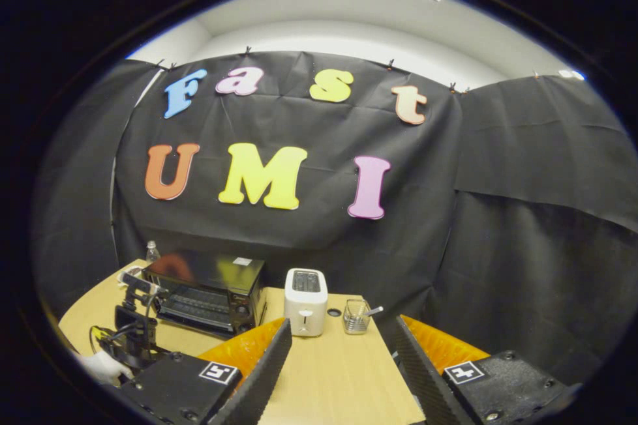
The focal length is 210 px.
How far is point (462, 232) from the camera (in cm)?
83.7
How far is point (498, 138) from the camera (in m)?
0.625
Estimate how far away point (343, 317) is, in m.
0.634
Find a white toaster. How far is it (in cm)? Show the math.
Pixel: (305, 287)
Endpoints: (284, 302), (327, 302)
Size in pixels = 327 - 284 = 43 px
Real size ≈ 10.9 cm
Depth = focal length · real size / size in pixels = 210 · 10.9 / 43 = 53.2 cm
